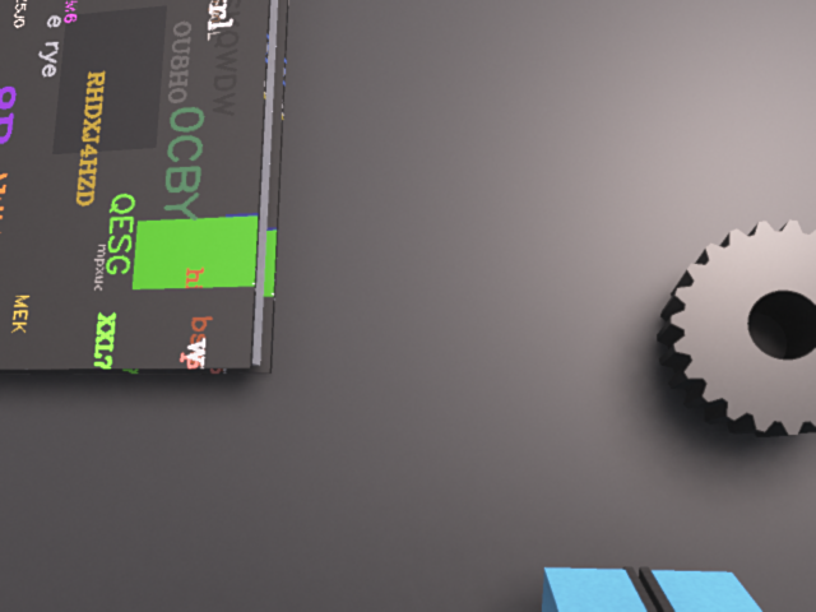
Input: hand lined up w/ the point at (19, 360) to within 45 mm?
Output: No
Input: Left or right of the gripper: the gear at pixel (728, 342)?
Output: right
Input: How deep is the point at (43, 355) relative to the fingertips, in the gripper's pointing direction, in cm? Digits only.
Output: 3.4
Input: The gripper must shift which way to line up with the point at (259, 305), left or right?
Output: left
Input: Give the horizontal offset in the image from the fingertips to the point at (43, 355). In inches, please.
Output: left 4.0
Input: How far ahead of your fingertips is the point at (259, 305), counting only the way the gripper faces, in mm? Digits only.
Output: 38
